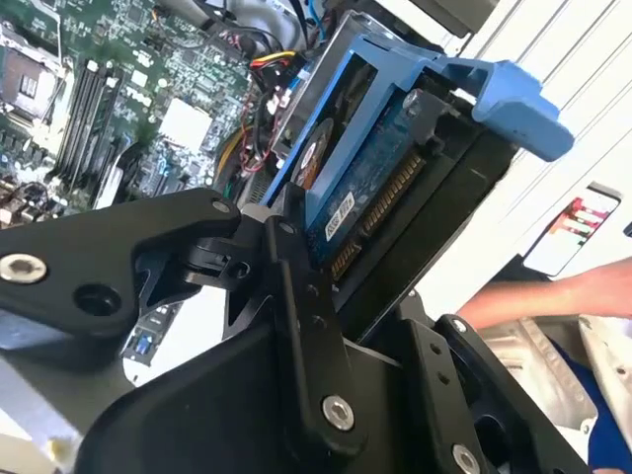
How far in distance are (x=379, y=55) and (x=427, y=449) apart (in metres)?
0.126

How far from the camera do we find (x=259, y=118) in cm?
36.2

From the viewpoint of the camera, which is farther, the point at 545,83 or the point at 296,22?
the point at 545,83

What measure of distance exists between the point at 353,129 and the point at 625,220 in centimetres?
67.1

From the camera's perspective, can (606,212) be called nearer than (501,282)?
Yes

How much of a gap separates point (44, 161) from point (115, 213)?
17.87 inches

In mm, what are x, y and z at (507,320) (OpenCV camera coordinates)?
(355, 155, 718)

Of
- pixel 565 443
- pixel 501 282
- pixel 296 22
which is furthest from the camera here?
pixel 501 282

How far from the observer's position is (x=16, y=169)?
1.469ft

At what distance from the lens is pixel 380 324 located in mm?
106

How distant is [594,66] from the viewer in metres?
0.413

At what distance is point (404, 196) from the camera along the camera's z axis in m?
0.099

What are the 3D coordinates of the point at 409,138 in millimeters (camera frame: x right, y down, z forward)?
(24, -25, 101)

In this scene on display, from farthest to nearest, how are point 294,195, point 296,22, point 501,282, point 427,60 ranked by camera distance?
point 501,282 → point 296,22 → point 294,195 → point 427,60

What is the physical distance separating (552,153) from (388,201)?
3.9 centimetres

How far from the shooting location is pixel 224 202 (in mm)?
107

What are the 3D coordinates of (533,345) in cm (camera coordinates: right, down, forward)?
(38.4, 19.1, 68.1)

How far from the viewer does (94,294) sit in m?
0.066

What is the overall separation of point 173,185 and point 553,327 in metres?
0.691

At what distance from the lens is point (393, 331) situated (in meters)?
0.105

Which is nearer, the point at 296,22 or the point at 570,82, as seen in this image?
the point at 296,22

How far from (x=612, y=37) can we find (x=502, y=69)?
17.42 inches

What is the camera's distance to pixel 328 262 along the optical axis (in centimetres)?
11.3
